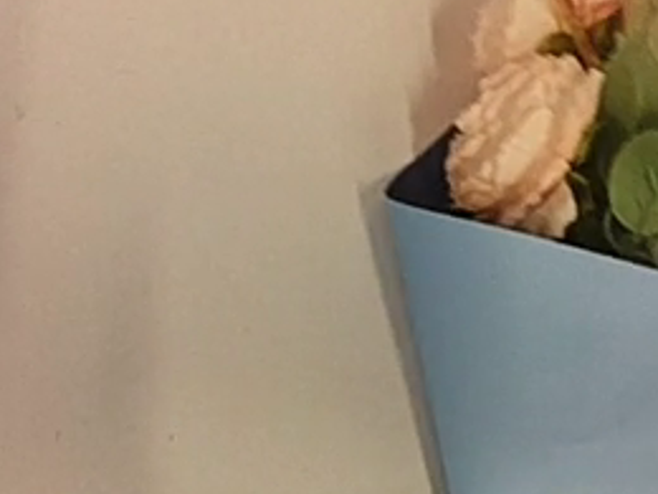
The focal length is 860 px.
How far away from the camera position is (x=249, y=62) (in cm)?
30.4

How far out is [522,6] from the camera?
0.277 m

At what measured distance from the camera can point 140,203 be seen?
279 mm

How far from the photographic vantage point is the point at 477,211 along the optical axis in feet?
0.880

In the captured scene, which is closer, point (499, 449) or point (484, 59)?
point (499, 449)

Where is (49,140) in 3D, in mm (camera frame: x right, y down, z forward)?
(-94, -37, 281)

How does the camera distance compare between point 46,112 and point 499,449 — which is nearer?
point 499,449

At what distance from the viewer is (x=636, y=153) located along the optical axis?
9.80 inches

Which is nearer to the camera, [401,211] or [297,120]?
[401,211]

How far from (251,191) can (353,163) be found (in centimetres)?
3.7

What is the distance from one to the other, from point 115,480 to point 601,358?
15.1 centimetres

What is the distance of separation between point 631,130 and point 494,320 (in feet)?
0.241

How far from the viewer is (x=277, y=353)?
0.887ft

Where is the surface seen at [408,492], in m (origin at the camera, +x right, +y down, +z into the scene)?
(0.025, 0.077, 0.263)

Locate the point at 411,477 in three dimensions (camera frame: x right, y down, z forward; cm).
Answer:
(2.6, 7.3, 26.5)

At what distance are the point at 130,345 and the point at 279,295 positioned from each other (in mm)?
50

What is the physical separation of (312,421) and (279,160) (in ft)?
0.291

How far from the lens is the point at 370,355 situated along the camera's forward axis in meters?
0.276

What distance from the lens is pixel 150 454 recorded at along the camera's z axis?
253 mm

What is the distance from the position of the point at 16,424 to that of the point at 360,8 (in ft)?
0.630

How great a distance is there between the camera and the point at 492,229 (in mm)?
253
